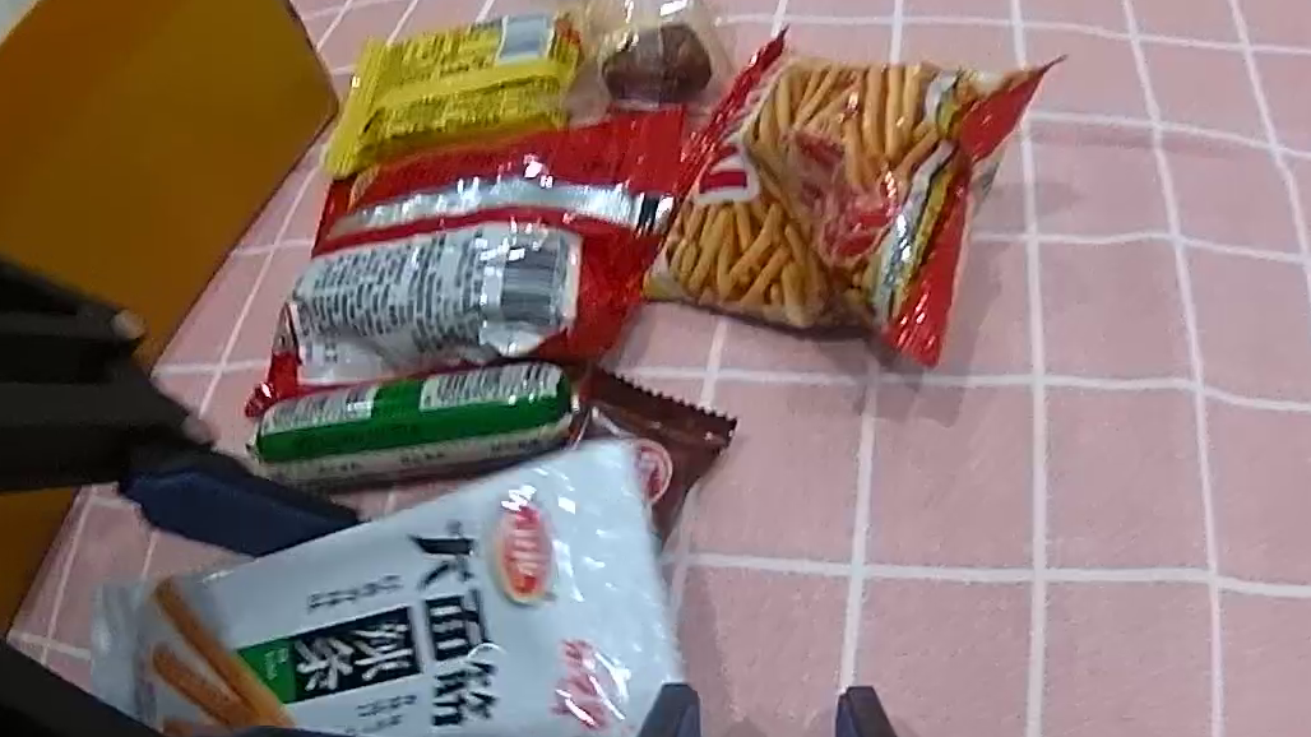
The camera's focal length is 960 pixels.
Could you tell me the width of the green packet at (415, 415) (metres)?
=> about 0.023 metres
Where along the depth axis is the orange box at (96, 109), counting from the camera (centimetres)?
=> about 20.3 centimetres
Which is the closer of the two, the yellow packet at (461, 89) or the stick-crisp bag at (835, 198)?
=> the stick-crisp bag
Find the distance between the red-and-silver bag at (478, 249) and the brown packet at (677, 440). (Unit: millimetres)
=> about 69 millimetres
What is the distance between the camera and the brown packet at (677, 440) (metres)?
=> about 0.205 metres
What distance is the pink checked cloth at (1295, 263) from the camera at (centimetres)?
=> about 21.5 centimetres
